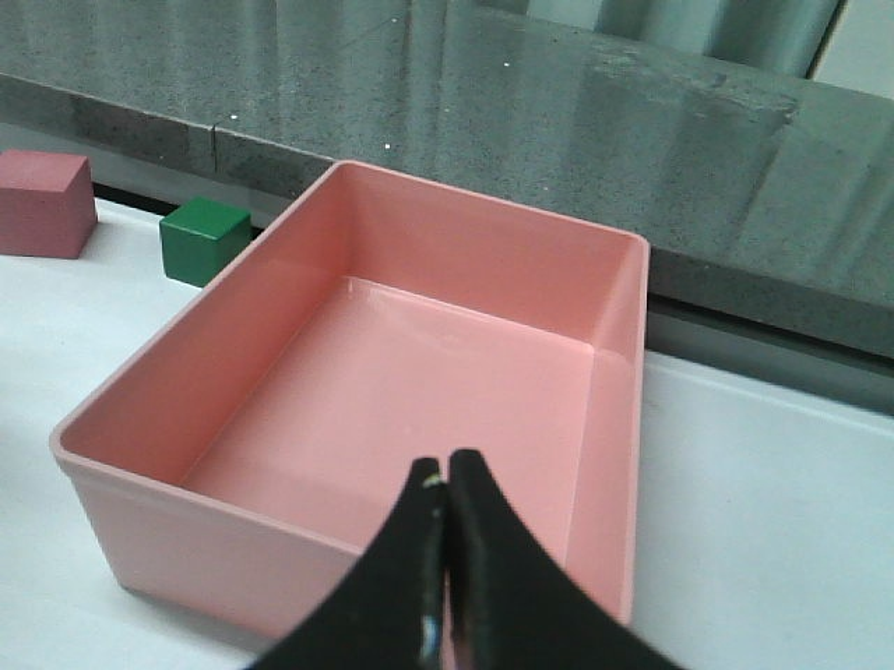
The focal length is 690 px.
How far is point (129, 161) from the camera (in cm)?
58.5
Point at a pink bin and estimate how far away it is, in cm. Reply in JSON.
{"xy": [349, 419], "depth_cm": 43.9}
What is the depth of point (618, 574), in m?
0.276
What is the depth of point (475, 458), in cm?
11.2
